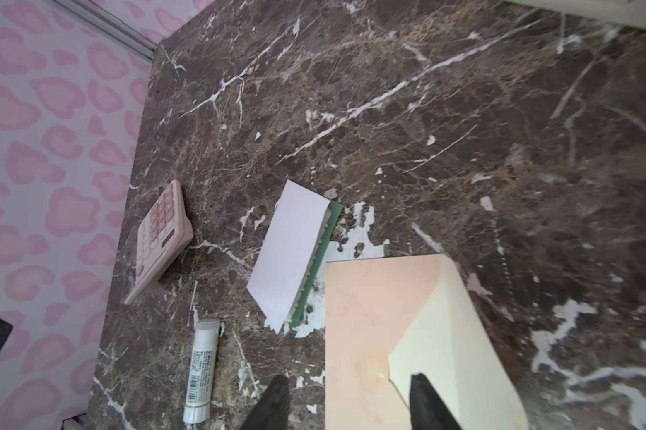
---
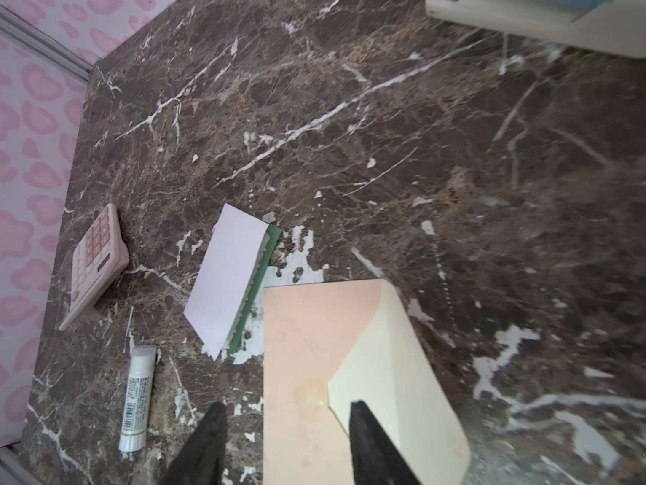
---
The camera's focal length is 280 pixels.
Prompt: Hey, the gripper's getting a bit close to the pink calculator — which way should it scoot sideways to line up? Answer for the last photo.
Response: left

